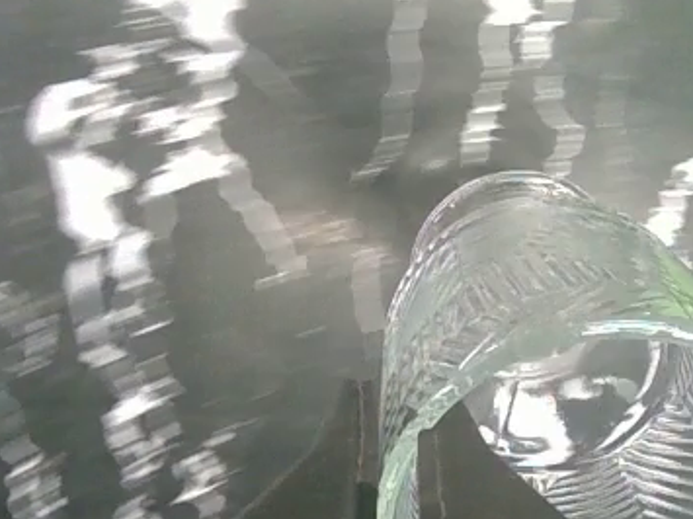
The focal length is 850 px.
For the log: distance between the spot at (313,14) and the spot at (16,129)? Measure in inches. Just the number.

3.8

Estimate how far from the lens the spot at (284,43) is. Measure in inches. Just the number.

10.1

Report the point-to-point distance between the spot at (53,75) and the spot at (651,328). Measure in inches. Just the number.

8.0

